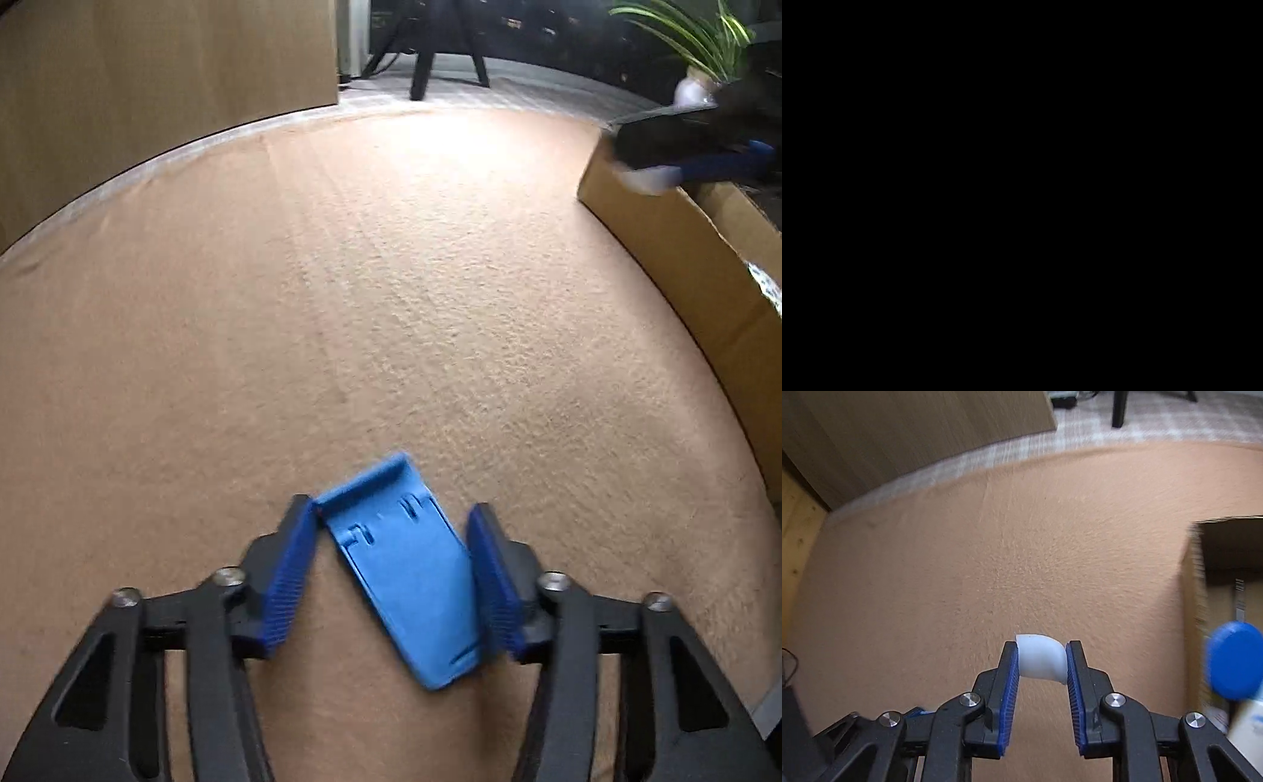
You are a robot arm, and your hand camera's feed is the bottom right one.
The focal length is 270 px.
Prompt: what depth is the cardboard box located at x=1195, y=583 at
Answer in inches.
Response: 5.1 in, roughly.

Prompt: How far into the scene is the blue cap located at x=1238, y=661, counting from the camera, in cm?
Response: 11.7 cm from the camera.

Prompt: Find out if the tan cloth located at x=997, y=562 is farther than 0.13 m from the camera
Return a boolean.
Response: True

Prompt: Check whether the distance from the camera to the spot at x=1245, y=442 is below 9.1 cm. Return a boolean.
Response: False

